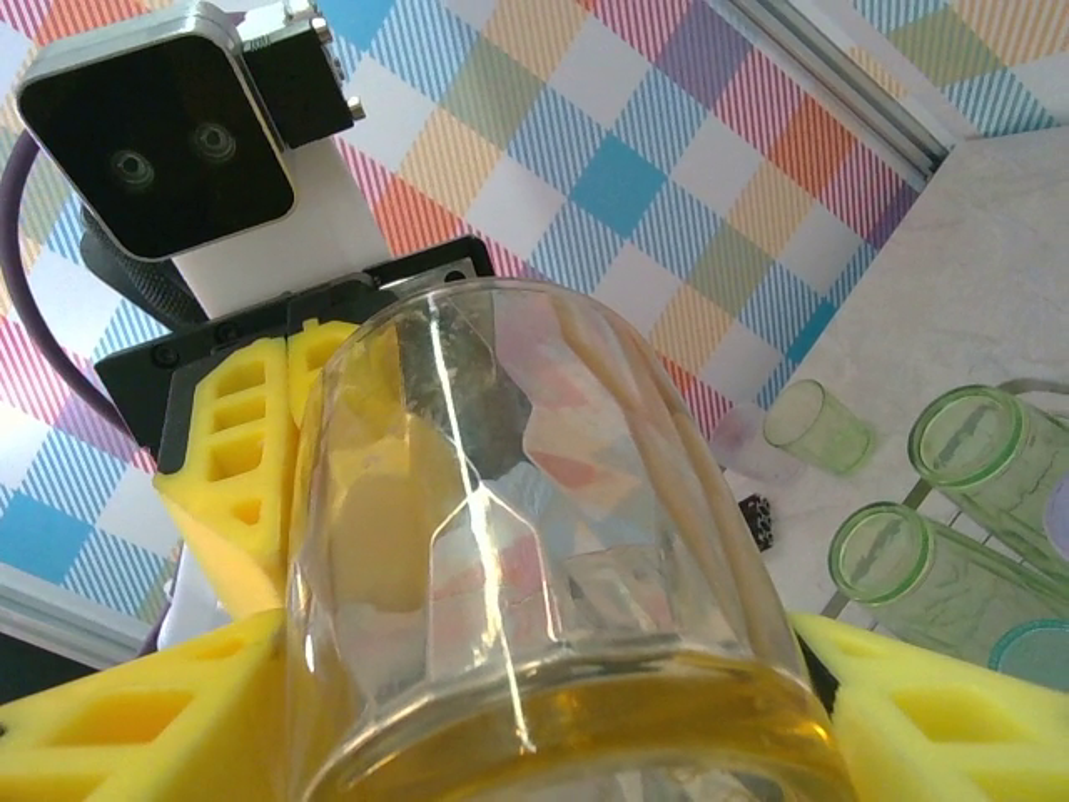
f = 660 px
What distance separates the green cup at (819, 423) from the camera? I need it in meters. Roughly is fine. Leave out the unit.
0.59
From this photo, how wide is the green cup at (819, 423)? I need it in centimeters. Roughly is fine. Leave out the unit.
6
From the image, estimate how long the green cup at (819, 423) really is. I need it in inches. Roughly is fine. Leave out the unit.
4
